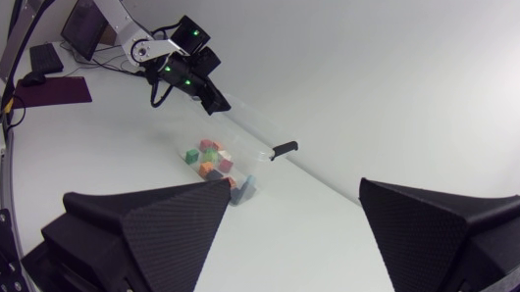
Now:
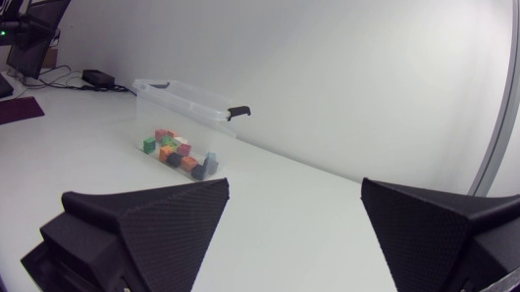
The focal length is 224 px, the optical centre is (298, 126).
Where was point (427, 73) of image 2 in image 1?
[486, 128]
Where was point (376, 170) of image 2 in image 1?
hidden
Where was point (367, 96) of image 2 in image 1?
[421, 142]
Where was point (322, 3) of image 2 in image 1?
[391, 32]
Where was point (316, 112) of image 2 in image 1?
[367, 147]
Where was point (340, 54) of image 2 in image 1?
[403, 92]
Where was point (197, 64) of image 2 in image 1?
[255, 73]
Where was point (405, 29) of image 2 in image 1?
[473, 76]
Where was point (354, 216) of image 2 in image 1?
[375, 265]
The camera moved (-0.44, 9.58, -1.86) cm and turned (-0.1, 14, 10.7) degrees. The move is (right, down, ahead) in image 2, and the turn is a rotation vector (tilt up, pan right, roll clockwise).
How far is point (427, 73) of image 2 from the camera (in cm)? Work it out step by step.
In image 1: (486, 128)
Lens distortion: too large to triangulate
Depth by eye ≈ 70.7 cm
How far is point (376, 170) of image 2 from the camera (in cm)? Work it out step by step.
In image 1: hidden, so can't triangulate
Depth by eye ≈ 79.7 cm
